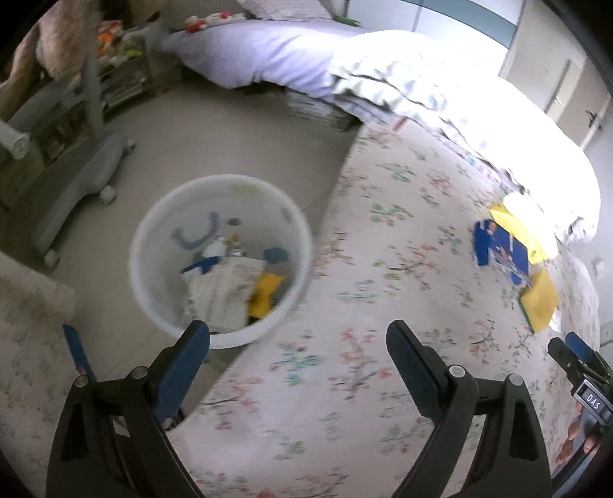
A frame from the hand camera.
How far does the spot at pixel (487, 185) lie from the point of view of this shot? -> Its depth is about 31.2 centimetres.
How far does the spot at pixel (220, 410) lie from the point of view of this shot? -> Its depth is about 16.3 centimetres.
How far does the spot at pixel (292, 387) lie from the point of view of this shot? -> Its depth is about 15.9 centimetres.
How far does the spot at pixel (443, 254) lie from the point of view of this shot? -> Its depth is about 23.2 centimetres.
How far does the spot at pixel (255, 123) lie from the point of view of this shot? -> Its depth is about 84.7 centimetres.
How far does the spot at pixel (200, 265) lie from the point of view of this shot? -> Its depth is about 27.8 centimetres.
